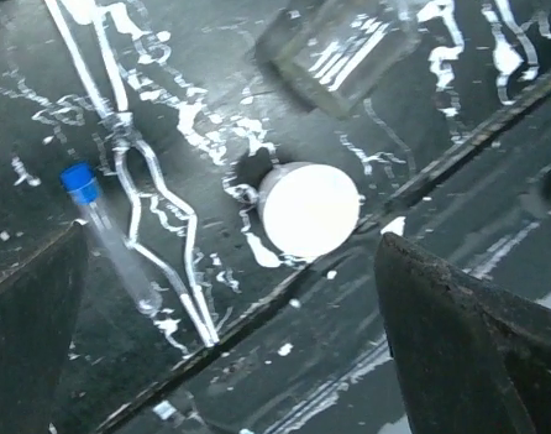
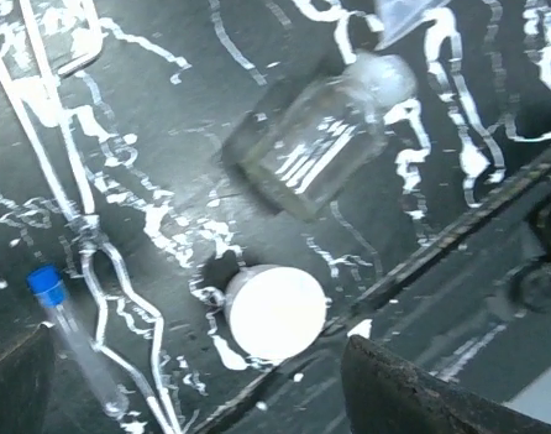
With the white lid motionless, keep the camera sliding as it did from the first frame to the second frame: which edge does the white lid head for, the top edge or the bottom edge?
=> the bottom edge
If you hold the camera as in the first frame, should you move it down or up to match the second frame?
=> up
